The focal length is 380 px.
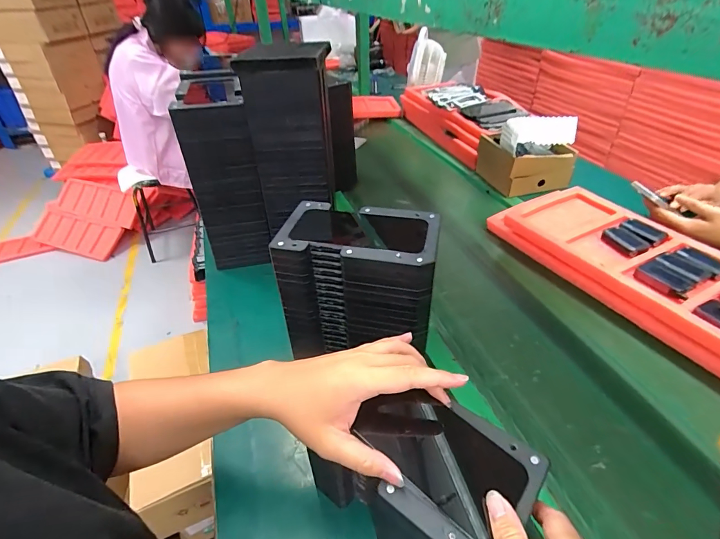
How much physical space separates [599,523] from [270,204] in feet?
1.969

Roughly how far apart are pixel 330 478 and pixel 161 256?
1.986 metres

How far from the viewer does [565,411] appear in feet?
1.620

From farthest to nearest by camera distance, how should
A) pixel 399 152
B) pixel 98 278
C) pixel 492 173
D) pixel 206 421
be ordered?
pixel 98 278 → pixel 399 152 → pixel 492 173 → pixel 206 421

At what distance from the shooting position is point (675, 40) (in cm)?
20.9

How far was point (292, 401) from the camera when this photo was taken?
0.318m

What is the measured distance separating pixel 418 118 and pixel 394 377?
1.266m

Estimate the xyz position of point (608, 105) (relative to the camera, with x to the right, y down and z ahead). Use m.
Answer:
(1.250, -0.829, 1.896)

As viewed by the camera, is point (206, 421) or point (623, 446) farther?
point (623, 446)

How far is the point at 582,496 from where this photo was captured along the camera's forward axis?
412 mm

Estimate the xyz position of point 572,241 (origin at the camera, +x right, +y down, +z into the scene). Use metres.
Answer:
(0.395, -0.052, 0.699)

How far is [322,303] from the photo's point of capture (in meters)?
0.495

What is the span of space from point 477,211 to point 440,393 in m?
0.649

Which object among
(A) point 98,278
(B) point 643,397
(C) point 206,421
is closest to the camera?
(C) point 206,421

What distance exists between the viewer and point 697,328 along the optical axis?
530 mm

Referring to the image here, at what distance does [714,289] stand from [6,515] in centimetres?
83.1

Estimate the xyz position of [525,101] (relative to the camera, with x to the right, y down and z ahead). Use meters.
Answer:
(1.102, -1.115, 2.503)

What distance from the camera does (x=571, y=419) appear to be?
0.485 meters

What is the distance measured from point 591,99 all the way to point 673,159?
0.503 m

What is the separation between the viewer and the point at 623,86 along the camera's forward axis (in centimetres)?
180.4

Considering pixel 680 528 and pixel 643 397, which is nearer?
pixel 680 528

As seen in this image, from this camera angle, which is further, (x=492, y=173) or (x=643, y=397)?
(x=492, y=173)

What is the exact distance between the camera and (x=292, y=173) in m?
0.614
